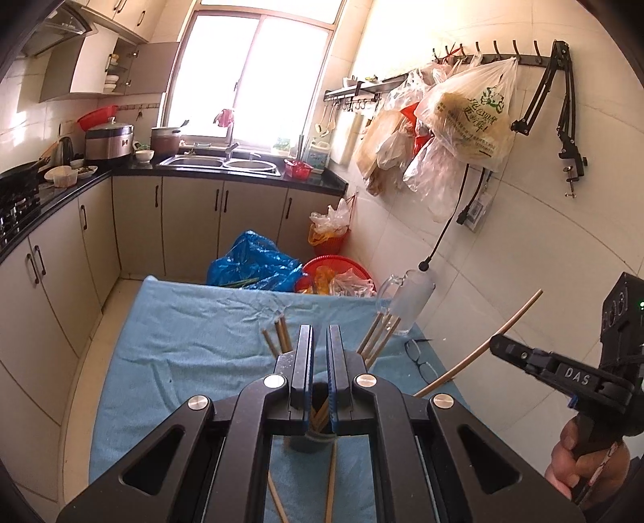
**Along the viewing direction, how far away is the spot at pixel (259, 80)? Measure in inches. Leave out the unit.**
54.9

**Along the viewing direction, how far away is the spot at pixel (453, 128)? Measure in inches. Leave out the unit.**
18.0

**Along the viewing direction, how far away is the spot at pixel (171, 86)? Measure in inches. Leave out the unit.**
46.9

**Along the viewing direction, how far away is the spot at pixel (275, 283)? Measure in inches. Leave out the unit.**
29.3

